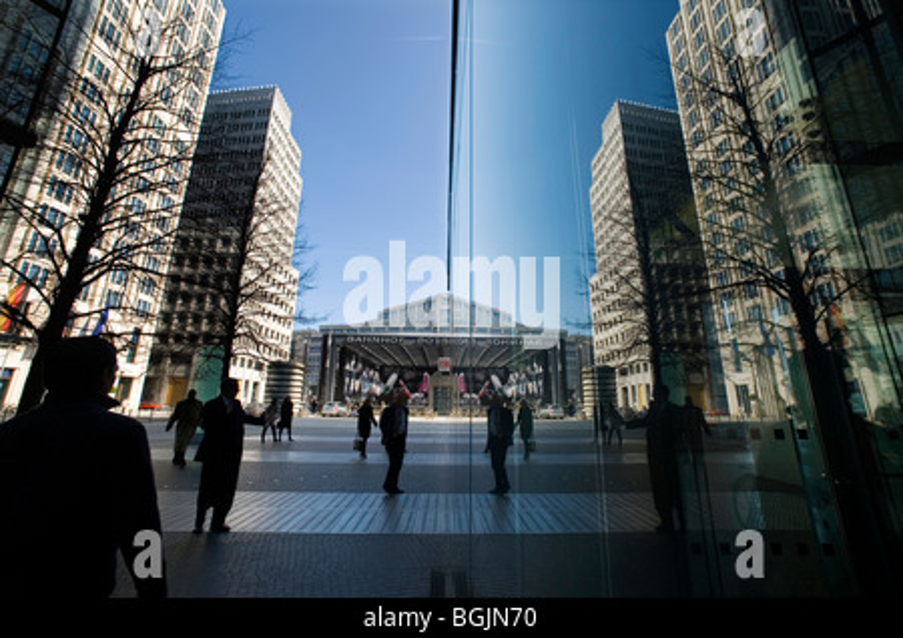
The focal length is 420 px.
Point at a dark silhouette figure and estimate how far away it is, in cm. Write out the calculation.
Location: (221, 454)
Opposite edges: (211, 530), (231, 380)
Size in pixels = sqrt((231 - 211)^2 + (530 - 380)^2) = 151 px
Physical size: about 175.0 cm
Depth = focal length * physical size / size in pixels = 420 * 175.0 / 151 = 486.8 cm
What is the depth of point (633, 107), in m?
2.298
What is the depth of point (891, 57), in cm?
209.7
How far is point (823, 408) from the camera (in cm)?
195.5
